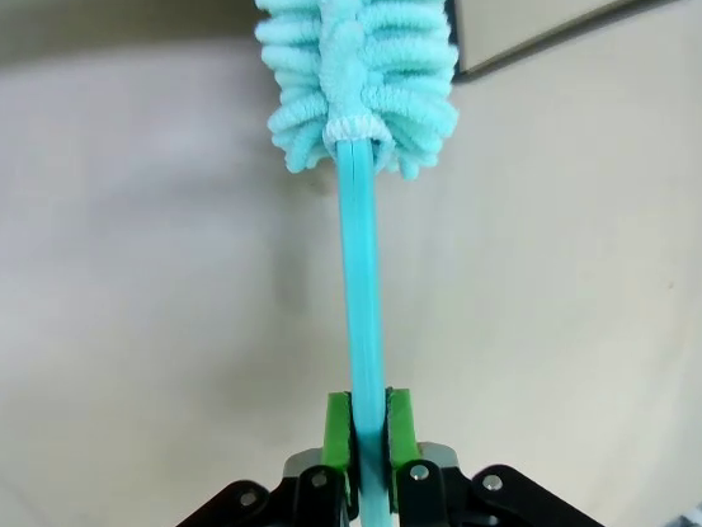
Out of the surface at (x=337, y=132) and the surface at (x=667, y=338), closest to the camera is the surface at (x=337, y=132).
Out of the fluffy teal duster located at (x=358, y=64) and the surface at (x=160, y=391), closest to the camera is the fluffy teal duster located at (x=358, y=64).
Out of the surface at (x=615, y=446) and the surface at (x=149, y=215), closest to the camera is the surface at (x=149, y=215).
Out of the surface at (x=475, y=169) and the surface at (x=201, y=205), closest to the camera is the surface at (x=201, y=205).
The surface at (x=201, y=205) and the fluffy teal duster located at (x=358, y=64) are 11.1 cm apart.
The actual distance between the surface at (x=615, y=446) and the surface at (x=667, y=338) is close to 9.7 cm.
